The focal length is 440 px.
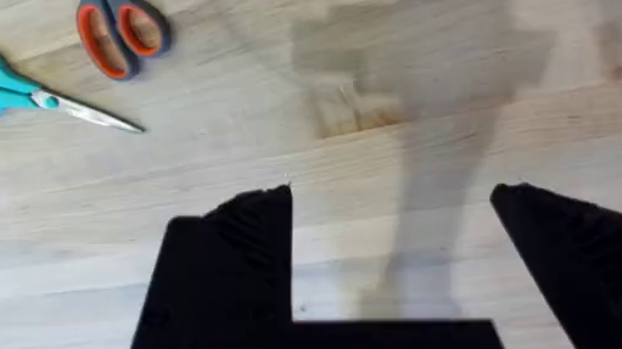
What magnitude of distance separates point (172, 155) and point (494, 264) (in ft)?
1.091

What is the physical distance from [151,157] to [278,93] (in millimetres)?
150

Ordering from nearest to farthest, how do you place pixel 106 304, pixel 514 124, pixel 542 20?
pixel 542 20
pixel 514 124
pixel 106 304

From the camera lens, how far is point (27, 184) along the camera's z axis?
0.476 meters

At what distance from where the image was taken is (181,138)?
0.421 meters

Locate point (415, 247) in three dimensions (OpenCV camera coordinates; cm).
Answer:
(10.3, 7.2, 44.4)

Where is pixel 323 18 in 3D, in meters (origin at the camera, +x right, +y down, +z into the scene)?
(0.010, -0.124, 0.351)

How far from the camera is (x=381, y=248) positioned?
1.479 ft

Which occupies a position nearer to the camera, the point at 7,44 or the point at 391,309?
the point at 7,44

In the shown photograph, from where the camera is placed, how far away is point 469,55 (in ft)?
1.148

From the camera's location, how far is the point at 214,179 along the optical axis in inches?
17.29

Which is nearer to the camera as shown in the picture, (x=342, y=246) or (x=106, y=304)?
(x=342, y=246)

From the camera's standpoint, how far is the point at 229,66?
38.1cm

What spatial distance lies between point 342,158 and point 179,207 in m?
0.183

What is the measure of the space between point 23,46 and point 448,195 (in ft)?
1.364

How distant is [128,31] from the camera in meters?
0.368

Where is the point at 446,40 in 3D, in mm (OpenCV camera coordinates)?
(105, -104, 347)

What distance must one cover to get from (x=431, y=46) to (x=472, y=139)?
0.088 m

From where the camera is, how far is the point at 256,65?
1.236ft

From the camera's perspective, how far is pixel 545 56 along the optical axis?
1.127ft

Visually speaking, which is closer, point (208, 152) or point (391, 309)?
point (208, 152)

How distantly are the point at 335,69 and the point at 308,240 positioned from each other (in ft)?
0.592

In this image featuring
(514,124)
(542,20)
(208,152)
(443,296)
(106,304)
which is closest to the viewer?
(542,20)
